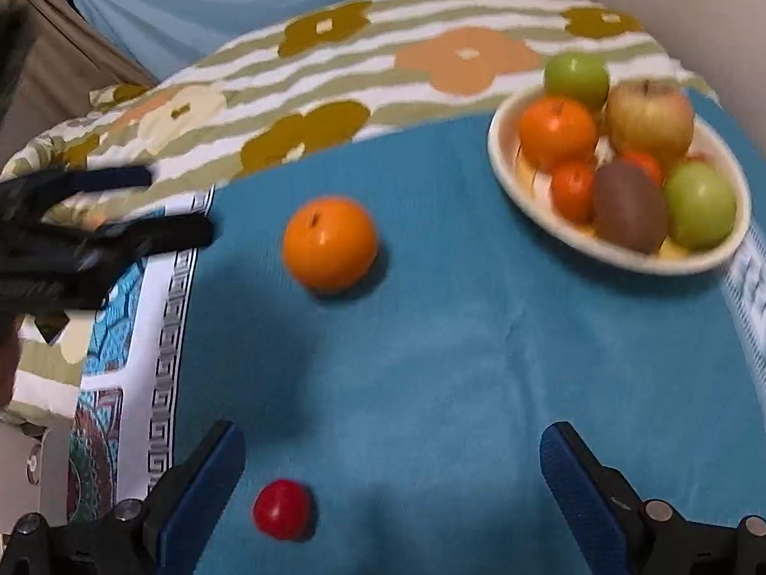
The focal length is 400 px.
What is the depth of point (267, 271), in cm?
28.1
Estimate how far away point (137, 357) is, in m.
0.276
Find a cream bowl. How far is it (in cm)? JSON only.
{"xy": [614, 253], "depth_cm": 18.7}
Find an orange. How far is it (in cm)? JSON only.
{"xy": [329, 244], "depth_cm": 22.2}
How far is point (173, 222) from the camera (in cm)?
13.9
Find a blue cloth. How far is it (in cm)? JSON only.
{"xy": [517, 370], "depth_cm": 21.0}
